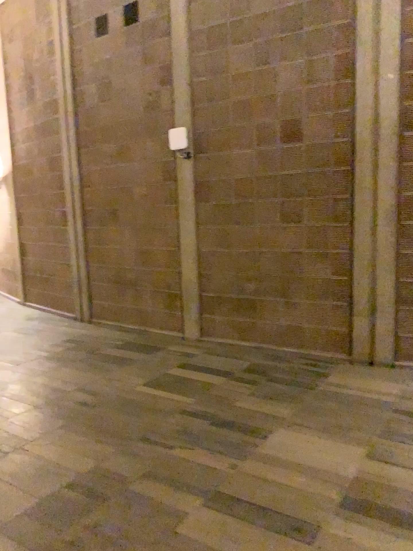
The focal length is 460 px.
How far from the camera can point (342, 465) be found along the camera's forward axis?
264 cm

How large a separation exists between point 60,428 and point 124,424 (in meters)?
0.45

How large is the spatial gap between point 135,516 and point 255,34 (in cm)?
420

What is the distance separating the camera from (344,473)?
2553 millimetres

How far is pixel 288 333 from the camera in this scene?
15.3ft

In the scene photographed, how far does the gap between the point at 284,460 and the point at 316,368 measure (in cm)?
163

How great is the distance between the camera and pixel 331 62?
4.12 meters

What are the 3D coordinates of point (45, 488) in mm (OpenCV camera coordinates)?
(-887, 1211, 2527)

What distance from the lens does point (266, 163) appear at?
4.54 meters

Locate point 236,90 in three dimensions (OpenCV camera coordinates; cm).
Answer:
(31, -180, 459)

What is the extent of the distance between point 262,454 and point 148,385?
1445 mm

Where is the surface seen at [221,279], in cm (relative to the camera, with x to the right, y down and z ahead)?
(17, 11, 499)

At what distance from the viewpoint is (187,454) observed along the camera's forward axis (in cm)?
283

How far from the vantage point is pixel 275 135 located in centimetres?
446

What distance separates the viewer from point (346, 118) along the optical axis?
13.5 feet

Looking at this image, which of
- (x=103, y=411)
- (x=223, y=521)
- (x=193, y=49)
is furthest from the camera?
(x=193, y=49)

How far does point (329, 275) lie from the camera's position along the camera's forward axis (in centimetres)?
438

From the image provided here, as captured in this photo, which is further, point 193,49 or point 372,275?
point 193,49

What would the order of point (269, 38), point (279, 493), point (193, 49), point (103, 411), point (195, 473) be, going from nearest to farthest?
point (279, 493), point (195, 473), point (103, 411), point (269, 38), point (193, 49)

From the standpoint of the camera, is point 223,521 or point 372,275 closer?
point 223,521

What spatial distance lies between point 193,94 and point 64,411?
3364 mm

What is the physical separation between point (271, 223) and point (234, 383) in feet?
5.36

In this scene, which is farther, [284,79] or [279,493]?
[284,79]
